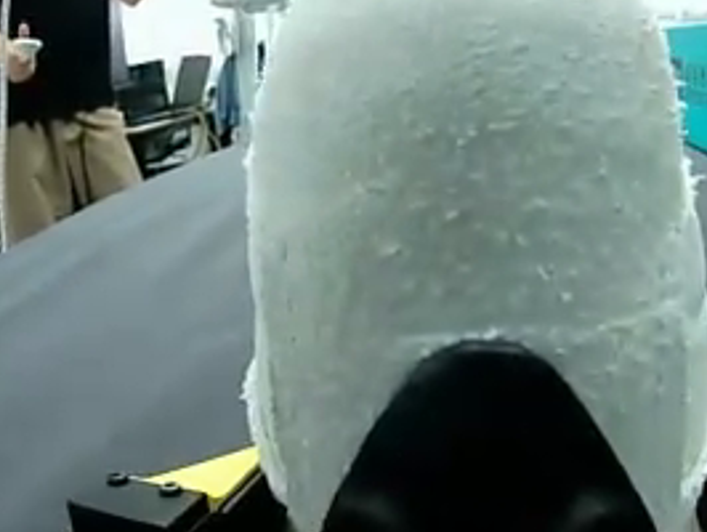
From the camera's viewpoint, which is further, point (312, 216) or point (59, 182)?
point (59, 182)

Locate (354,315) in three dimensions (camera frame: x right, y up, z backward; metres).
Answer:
(0.000, -0.006, -0.065)

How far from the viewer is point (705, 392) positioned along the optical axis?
2.36 inches

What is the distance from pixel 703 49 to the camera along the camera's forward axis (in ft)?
1.488

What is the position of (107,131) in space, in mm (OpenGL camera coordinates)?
(-653, 330, -1325)

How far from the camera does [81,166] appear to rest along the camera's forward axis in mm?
1312

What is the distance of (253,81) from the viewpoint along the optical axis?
2.159 meters

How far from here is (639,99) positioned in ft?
0.180

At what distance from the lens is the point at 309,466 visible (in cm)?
7.2

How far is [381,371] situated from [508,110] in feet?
0.106

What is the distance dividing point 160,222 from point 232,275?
177 mm

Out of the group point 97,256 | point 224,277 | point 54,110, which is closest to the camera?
point 224,277

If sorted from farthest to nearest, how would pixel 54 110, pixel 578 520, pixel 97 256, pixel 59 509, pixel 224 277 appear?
1. pixel 54 110
2. pixel 97 256
3. pixel 224 277
4. pixel 59 509
5. pixel 578 520

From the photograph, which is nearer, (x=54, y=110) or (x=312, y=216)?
(x=312, y=216)

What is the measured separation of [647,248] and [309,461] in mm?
51

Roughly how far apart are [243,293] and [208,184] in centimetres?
33.1

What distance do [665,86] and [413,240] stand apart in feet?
0.116

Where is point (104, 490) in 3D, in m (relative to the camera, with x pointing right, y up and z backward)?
(-0.041, -0.034, -0.078)

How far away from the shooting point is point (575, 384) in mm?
57

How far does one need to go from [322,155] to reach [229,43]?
7.601 ft

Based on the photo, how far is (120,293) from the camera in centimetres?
30.3

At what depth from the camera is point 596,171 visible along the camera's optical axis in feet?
0.181

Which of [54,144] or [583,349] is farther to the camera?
[54,144]
